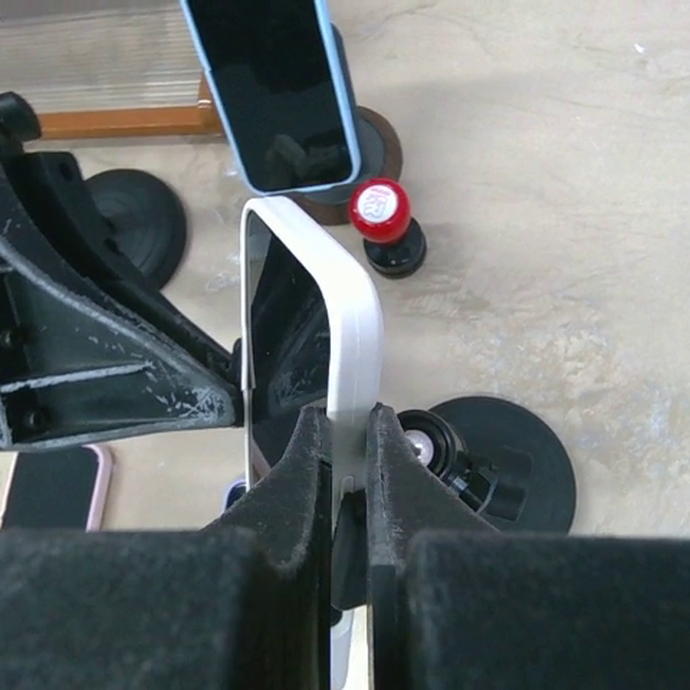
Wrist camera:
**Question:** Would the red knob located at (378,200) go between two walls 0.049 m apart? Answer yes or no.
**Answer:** Yes

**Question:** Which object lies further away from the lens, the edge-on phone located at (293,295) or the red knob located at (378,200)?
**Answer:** The red knob

